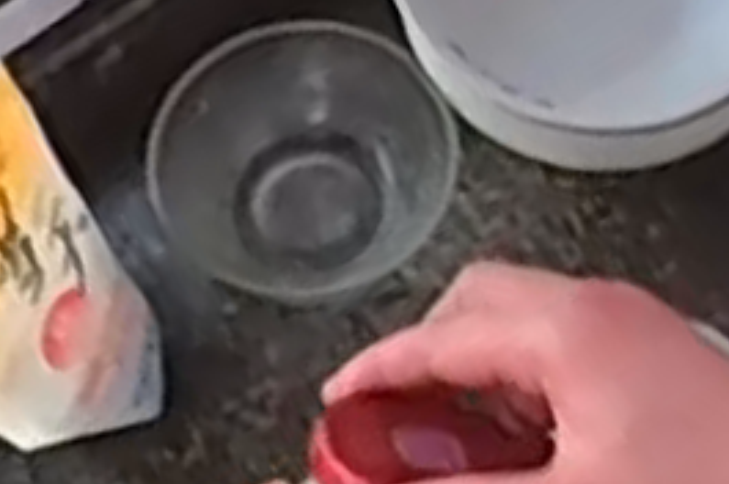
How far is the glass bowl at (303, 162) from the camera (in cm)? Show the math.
Edges: (145, 158), (461, 158)
Physical span ≈ 13.3 cm
Apparent span = 461 − 145 = 316 px
Focal length ≈ 1880 px
Depth = focal length × physical span ÷ apparent span = 1880 × 13.3 ÷ 316 = 79.1 cm
